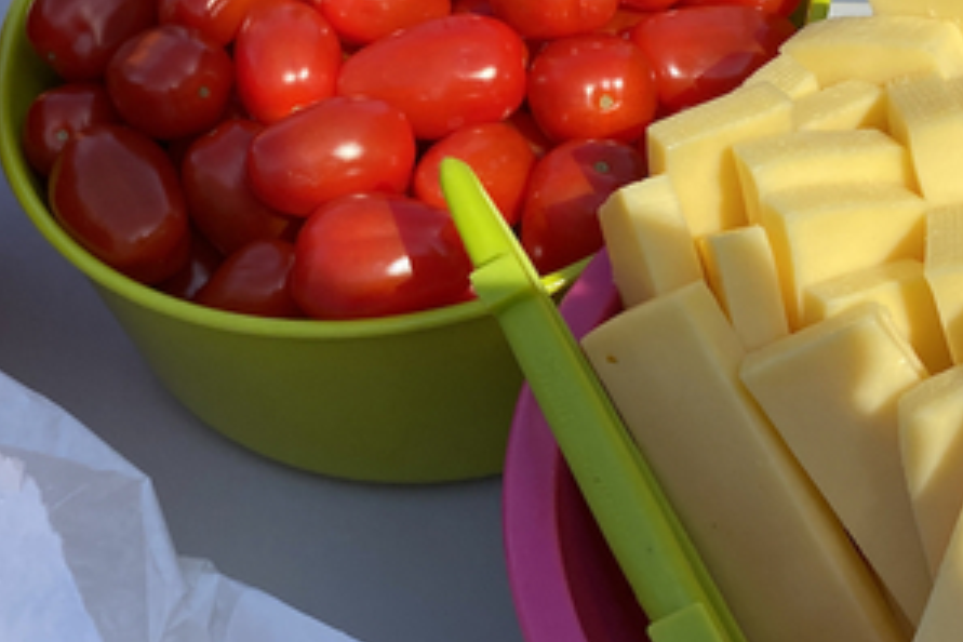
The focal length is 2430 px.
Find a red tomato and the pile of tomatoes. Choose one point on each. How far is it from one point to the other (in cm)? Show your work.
Red tomato: pixel (442, 72), depth: about 50.5 cm
Pile of tomatoes: pixel (393, 34), depth: about 52.3 cm
Difference in the image plane: about 1.4 cm
Depth difference = 52.3 - 50.5 = 1.8 cm
Straight-line distance = sqrt(difference in the image plane^2 + depth difference^2) = sqrt(1.4^2 + 1.8^2) = 2.3 cm
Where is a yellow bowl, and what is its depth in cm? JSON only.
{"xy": [374, 361], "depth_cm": 47.0}
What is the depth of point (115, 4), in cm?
53.4
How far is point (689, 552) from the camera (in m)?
0.422
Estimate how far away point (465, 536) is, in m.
0.506
